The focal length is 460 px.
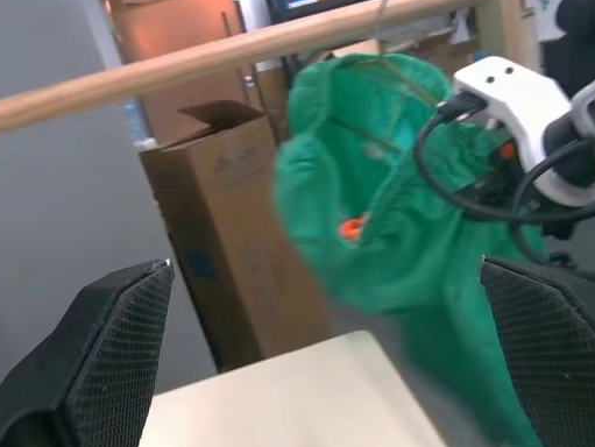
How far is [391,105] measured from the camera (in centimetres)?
43.0

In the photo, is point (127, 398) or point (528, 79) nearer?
point (127, 398)

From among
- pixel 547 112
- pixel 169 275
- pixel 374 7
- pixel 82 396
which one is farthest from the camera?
pixel 374 7

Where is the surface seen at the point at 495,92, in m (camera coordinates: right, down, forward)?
(0.128, -0.085, 0.299)

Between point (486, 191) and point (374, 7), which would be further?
point (374, 7)

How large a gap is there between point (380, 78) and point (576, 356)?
0.391m

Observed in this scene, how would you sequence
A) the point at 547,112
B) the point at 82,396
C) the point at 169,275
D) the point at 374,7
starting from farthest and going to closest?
the point at 374,7
the point at 547,112
the point at 169,275
the point at 82,396

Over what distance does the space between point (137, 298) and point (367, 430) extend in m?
0.363

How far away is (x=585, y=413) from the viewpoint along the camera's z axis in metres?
0.070

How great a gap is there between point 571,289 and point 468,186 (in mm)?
283

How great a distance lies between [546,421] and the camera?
3.16 inches

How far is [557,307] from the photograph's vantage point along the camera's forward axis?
0.076 meters

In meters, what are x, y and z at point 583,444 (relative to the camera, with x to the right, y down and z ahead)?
(0.044, 0.034, 0.070)

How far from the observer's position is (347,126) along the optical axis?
44.6cm

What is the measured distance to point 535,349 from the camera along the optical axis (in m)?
0.083

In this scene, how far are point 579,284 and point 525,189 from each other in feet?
0.756

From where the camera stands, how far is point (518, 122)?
0.290m

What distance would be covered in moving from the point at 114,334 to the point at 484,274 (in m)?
0.079

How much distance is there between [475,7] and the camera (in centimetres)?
46.9

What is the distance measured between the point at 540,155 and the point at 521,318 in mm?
231

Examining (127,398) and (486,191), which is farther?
(486,191)

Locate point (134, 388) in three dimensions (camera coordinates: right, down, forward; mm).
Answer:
(-28, 29, 78)

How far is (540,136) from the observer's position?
0.285 m
